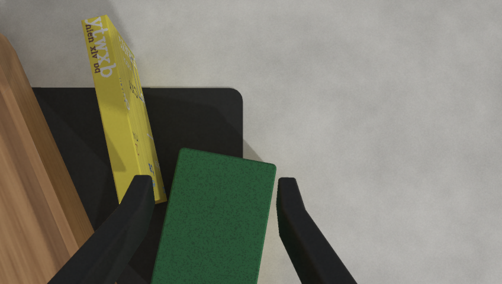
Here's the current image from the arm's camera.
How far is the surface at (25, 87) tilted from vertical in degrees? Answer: 0 deg
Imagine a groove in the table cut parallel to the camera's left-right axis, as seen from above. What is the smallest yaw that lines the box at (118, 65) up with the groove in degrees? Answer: 75 deg
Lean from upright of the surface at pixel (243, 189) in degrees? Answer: 90 deg
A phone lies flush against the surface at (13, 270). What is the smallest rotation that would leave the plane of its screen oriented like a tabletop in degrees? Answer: 0 deg
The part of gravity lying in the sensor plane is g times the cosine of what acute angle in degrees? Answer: 79 deg
